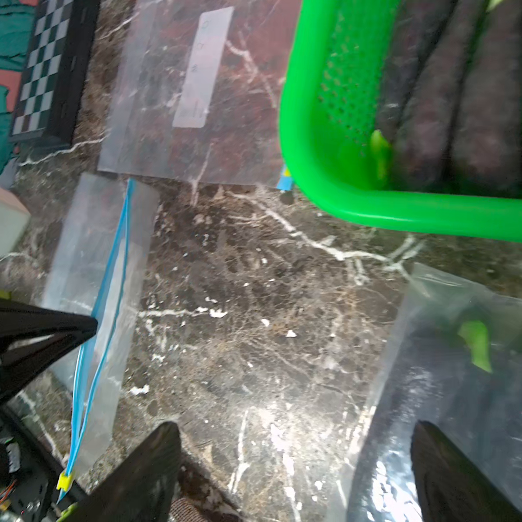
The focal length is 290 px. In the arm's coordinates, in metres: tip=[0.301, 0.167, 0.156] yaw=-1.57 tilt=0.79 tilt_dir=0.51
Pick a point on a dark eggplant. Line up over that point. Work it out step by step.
Dark eggplant: pixel (486, 151)
Where the gripper would land: (377, 377)
Error right in the picture ≈ 0.077 m
Error up in the picture ≈ 0.127 m
Picture right, in the arm's axes = (cos(yaw), sin(yaw)) = (cos(-1.57), sin(-1.57)) = (0.001, -1.000)
Picture up, in the arm's axes = (-sin(yaw), cos(yaw)) = (1.000, 0.001)
Move = error right * picture right + error up * picture up = 0.077 * (0.001, -1.000) + 0.127 * (1.000, 0.001) = (0.127, -0.077) m
New position = tip + move = (0.301, 0.167) + (0.127, -0.077) = (0.428, 0.090) m
Length of the move = sqrt(0.127^2 + (-0.077)^2) = 0.149 m
Already lined up (within 0.02 m)? 0.149 >= 0.02, so no
